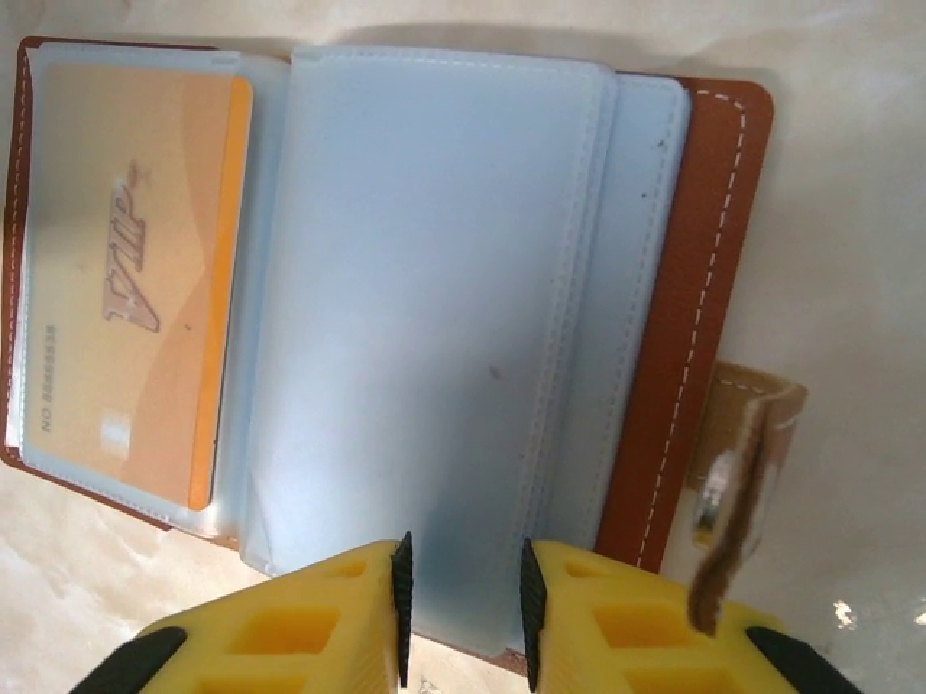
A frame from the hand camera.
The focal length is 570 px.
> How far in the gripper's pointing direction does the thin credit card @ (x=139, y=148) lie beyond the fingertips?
about 4.9 cm
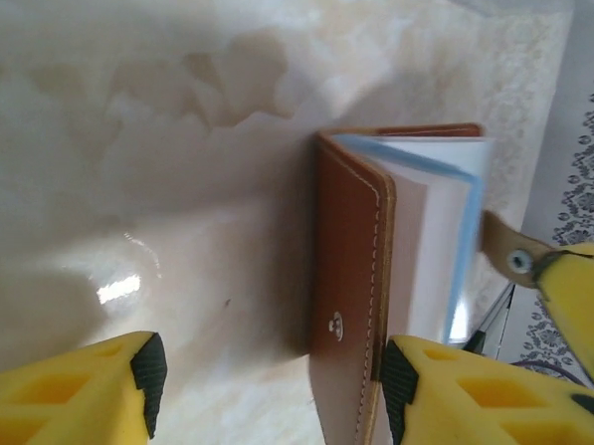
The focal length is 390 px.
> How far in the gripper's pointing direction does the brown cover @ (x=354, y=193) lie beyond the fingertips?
about 3.4 cm
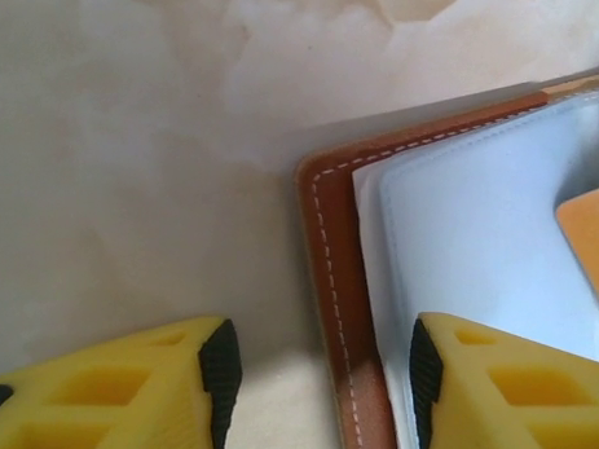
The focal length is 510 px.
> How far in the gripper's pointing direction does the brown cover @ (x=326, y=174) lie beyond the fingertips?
about 1.0 cm
